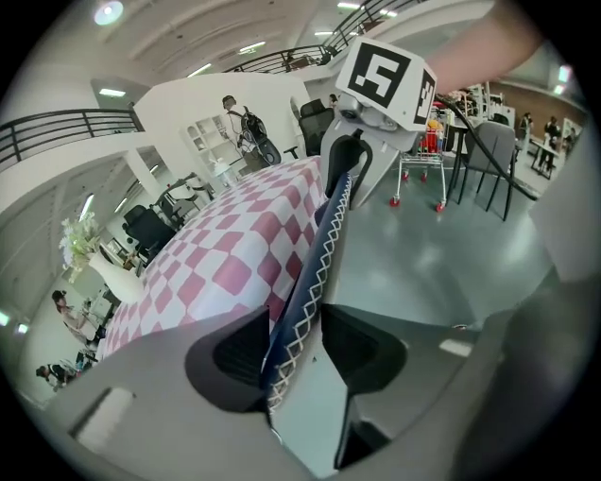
the spot at pixel (415, 188) depth (from camera)	131.3 cm
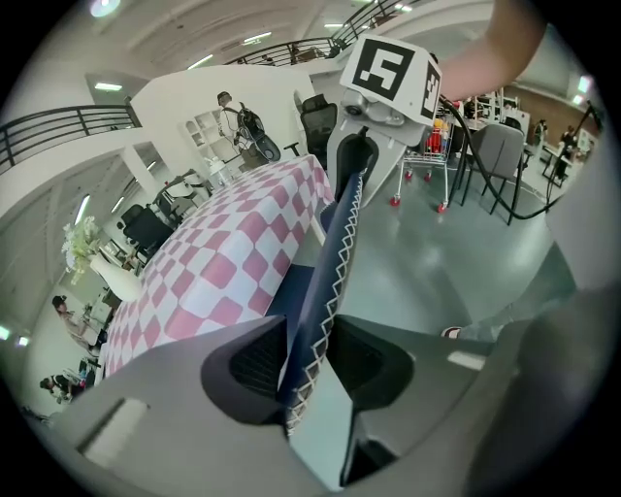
the spot at pixel (232, 322) depth (from camera)	31.7 cm
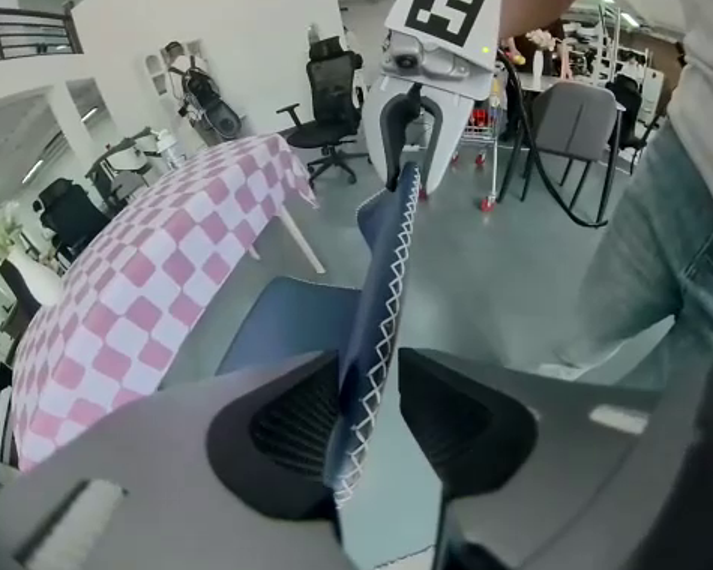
the spot at pixel (321, 258) depth (from camera)	132.6 cm
